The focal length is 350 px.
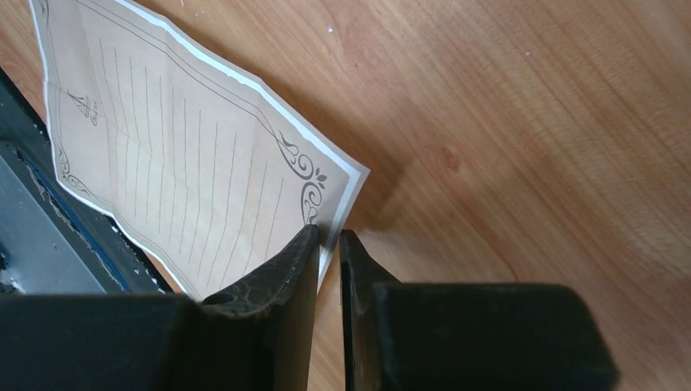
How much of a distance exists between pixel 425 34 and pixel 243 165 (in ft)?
0.348

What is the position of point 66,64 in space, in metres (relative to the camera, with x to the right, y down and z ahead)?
(-0.188, -0.088, 0.235)

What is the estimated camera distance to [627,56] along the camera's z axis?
0.087 m

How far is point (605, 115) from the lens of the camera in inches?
3.71

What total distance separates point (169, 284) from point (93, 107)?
148 mm

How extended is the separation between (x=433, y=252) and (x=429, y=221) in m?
0.014

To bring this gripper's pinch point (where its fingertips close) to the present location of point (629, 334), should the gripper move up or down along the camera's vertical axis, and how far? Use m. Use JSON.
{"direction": "down", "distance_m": 0.028}

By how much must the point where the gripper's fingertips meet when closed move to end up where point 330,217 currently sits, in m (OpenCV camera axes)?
(0.001, -0.008, 0.001)

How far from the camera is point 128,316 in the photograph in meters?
0.032

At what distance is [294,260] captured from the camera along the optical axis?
102mm

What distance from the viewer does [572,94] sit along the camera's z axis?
0.096m

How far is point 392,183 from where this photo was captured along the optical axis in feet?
0.455

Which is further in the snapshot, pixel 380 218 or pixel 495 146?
pixel 380 218

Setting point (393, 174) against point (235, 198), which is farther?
point (235, 198)

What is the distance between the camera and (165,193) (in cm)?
22.4

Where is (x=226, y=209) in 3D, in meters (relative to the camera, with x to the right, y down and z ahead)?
(-0.064, 0.009, 0.194)

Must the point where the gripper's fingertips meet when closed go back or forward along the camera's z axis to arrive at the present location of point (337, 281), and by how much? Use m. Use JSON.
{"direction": "forward", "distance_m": 0.029}

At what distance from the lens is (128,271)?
1.086 ft

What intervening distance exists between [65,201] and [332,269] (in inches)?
12.55

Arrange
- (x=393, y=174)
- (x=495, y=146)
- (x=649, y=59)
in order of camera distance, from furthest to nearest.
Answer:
(x=393, y=174) → (x=495, y=146) → (x=649, y=59)

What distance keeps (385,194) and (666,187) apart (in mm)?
85

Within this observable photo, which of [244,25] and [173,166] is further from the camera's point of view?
[173,166]

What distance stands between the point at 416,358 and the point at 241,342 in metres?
0.028

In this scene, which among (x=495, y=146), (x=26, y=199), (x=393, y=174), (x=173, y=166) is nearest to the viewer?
(x=495, y=146)

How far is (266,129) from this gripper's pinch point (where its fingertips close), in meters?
0.055

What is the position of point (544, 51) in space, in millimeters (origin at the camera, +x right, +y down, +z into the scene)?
(56, -39, 96)

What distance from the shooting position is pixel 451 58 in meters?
0.109
